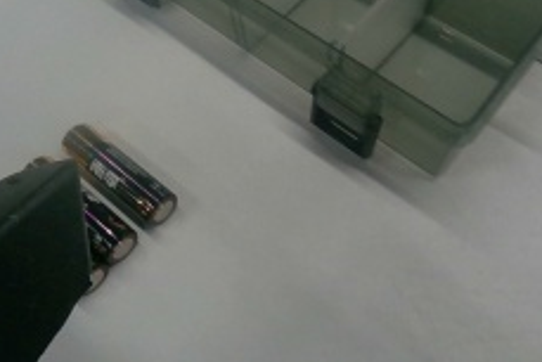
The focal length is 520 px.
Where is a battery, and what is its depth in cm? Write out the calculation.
Location: (133, 190)
Opposite edges: (103, 193), (130, 160)
Size in the image = sqrt((130 - 103)^2 + (193 - 160)^2) = 43 px
Physical size ≈ 1.5 cm
Depth = focal length * physical size / size in the image = 520 * 1.5 / 43 = 18.1 cm
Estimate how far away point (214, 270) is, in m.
0.179
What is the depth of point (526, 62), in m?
0.165
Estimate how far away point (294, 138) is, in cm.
20.1
